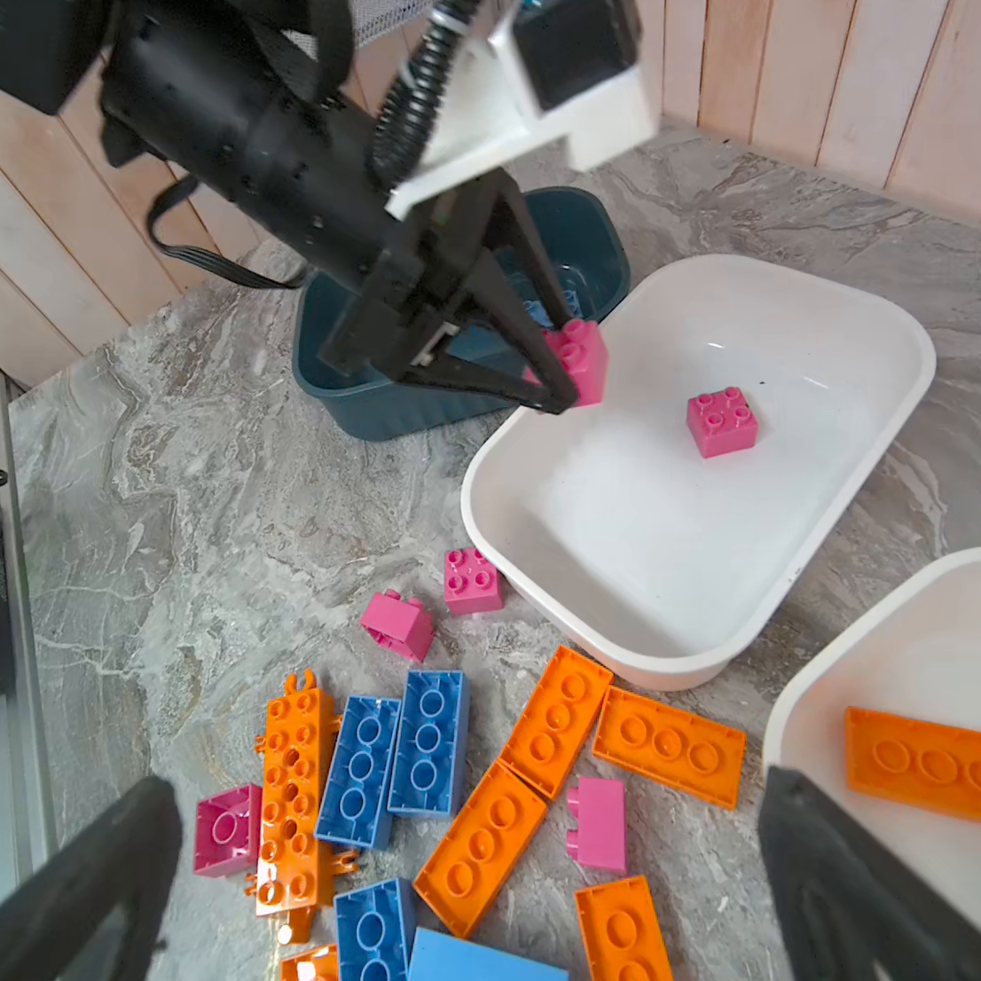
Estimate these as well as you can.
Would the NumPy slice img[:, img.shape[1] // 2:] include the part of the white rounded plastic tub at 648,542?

yes

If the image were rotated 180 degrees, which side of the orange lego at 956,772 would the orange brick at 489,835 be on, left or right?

right

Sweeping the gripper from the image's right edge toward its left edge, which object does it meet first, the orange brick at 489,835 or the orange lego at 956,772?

the orange lego

